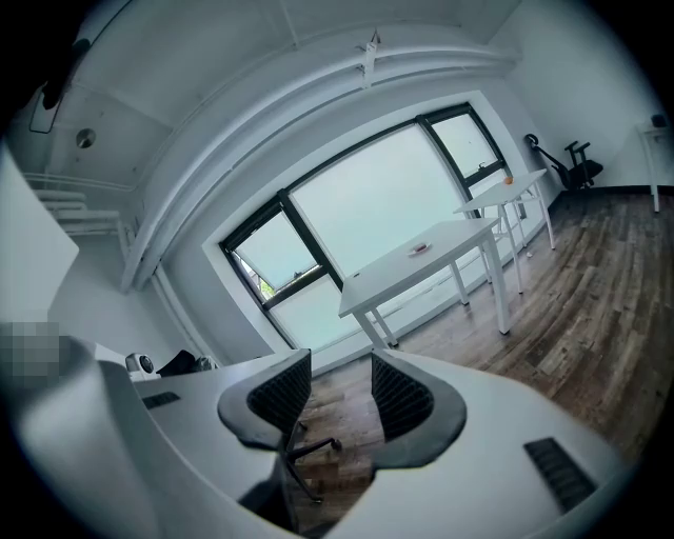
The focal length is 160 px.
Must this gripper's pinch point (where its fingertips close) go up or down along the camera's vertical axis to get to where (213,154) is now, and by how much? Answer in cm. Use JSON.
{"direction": "up", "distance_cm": 79.8}

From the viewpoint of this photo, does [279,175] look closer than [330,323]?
Yes

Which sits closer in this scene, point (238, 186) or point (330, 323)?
point (238, 186)

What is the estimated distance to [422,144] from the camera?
1182 mm

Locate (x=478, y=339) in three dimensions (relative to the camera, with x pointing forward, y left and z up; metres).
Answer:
(0.818, -0.946, -0.483)

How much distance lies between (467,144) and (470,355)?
6.453 feet

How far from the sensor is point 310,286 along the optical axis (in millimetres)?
1525

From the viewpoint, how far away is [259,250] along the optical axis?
1.52 m

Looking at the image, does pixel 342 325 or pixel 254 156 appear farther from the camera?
pixel 342 325

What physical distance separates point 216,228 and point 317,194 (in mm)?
962

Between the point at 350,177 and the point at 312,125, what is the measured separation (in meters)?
0.54

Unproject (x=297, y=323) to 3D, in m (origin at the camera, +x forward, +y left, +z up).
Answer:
(1.614, 0.436, -0.590)

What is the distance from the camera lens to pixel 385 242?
138.2 centimetres

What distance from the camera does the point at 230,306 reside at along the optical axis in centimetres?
136.5

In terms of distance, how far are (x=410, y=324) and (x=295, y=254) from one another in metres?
1.22

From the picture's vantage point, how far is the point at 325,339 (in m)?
1.62

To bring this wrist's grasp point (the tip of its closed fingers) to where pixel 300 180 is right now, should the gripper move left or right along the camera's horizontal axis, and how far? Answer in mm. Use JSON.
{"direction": "left", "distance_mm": 326}

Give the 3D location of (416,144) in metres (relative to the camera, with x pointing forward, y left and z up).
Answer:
(1.189, -0.731, 1.160)

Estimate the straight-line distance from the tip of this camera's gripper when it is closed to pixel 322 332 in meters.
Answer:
1.63

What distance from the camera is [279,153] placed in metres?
0.98

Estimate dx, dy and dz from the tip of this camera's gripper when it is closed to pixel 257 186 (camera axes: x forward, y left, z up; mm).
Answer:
(972, 619, 682)

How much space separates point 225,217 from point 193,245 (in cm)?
55.5

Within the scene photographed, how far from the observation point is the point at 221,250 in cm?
148.7

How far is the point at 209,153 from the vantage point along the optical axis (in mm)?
738

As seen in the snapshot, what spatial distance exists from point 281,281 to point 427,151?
6.284 feet
